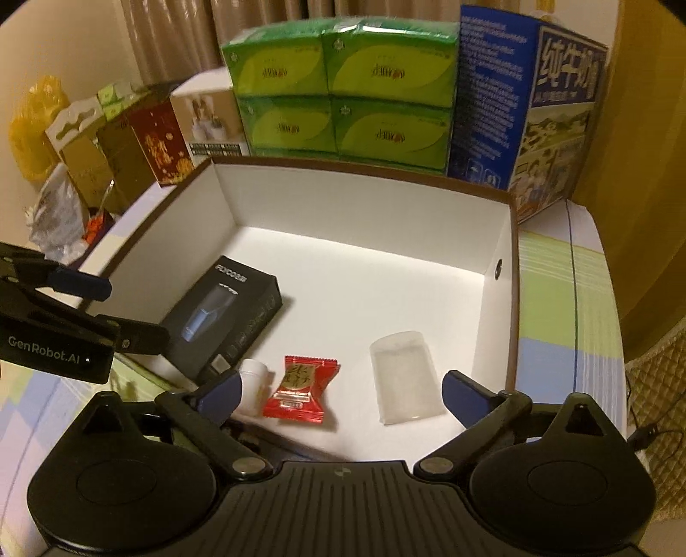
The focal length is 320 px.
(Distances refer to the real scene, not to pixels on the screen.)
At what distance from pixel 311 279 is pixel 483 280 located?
0.195 meters

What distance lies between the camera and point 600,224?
41.8 centimetres

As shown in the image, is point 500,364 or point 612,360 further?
point 612,360

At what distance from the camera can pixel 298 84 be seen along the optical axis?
0.301 metres

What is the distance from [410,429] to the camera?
256mm

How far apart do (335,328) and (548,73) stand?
0.339 metres

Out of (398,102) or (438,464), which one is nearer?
(438,464)

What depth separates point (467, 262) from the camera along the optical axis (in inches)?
13.13

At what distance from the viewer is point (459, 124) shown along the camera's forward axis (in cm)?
30.6

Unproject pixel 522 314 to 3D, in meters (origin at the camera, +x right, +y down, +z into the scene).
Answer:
(0.196, 0.020, 0.309)

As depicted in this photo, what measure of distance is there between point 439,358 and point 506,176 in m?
0.205

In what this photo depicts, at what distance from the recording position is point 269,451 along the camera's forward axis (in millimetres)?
244

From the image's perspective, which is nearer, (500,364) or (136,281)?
(500,364)

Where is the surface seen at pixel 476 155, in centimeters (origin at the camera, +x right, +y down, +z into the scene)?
(15.0, -15.8, 31.3)

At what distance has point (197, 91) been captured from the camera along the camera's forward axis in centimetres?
34.3

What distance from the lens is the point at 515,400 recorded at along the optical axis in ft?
0.265

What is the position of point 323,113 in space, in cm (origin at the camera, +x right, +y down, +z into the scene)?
(-2.1, -21.0, 32.6)

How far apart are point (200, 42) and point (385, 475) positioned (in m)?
1.623

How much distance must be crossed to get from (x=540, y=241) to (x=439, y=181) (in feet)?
0.680

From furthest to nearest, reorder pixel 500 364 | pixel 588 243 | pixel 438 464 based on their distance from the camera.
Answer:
pixel 588 243 > pixel 500 364 > pixel 438 464

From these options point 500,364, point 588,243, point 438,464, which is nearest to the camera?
point 438,464

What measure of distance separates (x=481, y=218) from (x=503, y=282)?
78mm

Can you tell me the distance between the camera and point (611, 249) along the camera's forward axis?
0.443m
